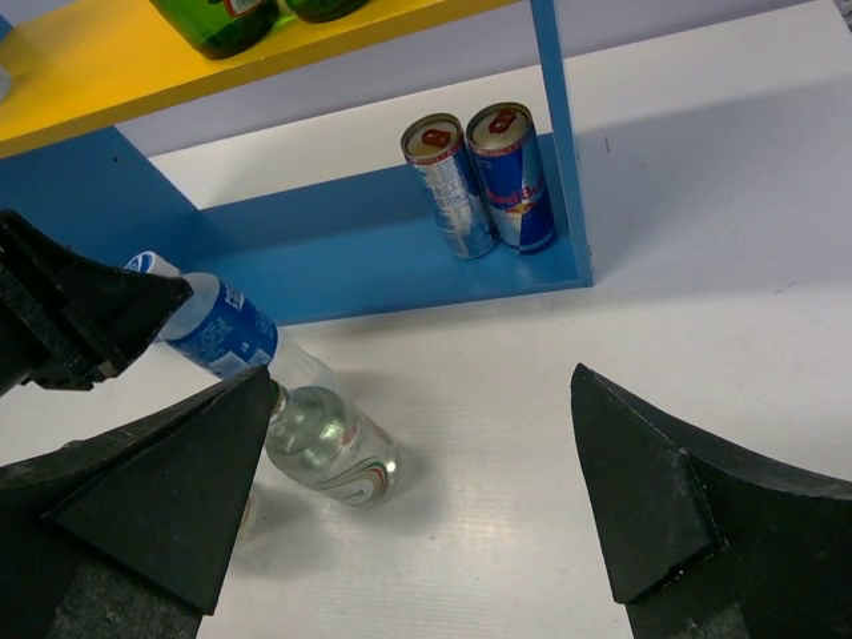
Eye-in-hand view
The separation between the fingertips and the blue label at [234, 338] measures 10.2 inches.
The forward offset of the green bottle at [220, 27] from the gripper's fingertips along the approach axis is 9.2 inches.
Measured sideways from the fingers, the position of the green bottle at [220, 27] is 4.7 inches to the left.
